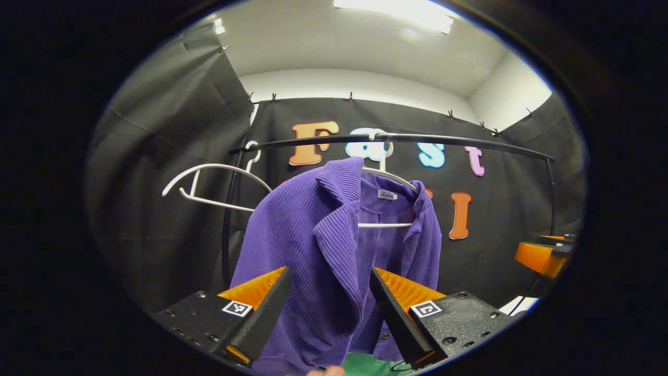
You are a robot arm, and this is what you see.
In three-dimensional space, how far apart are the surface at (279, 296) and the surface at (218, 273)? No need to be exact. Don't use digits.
Eighty-four centimetres
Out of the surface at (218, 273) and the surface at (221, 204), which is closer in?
The surface at (221, 204)
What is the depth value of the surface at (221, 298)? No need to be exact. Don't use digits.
Seven centimetres
